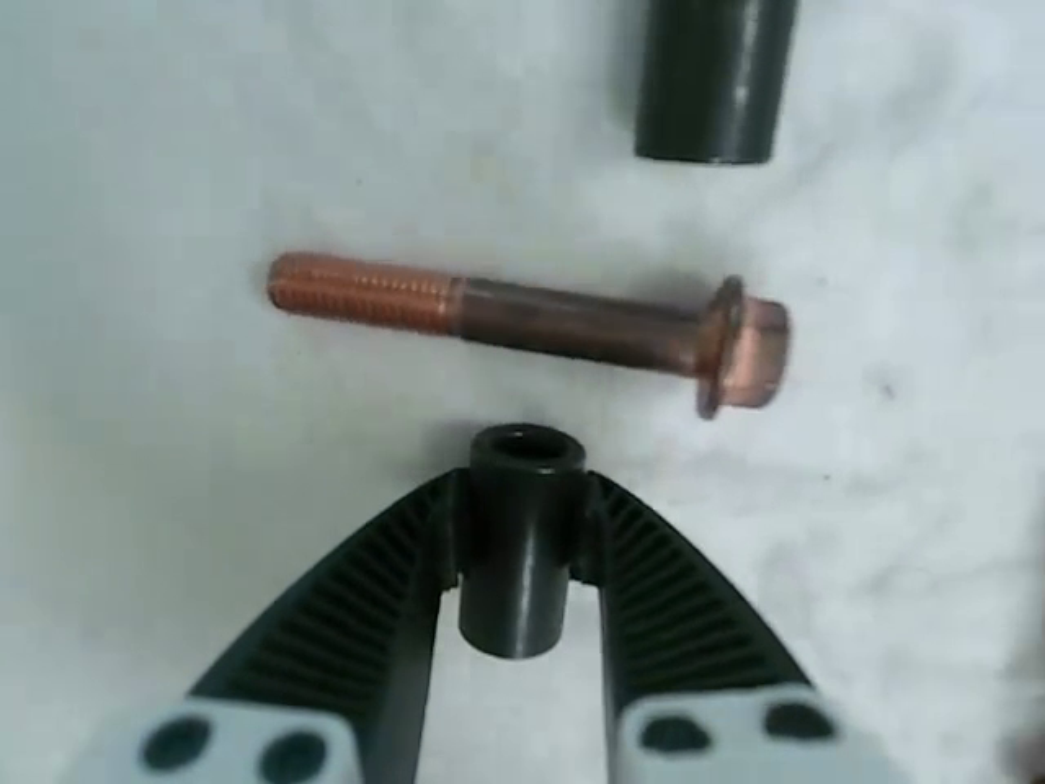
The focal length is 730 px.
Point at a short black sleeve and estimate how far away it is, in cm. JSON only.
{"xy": [520, 575], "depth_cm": 12.5}
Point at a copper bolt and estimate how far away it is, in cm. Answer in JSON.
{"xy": [523, 316], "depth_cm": 12.4}
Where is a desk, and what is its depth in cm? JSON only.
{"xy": [149, 133], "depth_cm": 12.4}
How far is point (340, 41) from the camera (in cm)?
11.7
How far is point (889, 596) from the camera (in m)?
0.145
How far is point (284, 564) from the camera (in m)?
0.156
